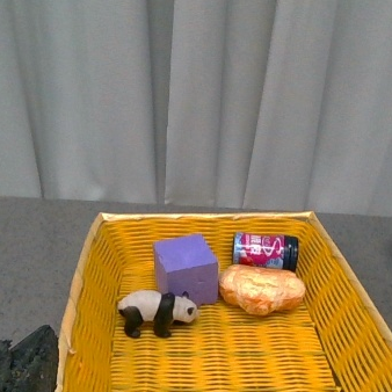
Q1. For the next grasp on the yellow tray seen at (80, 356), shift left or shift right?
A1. Left.

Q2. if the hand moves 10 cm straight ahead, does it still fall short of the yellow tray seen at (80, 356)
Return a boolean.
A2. True

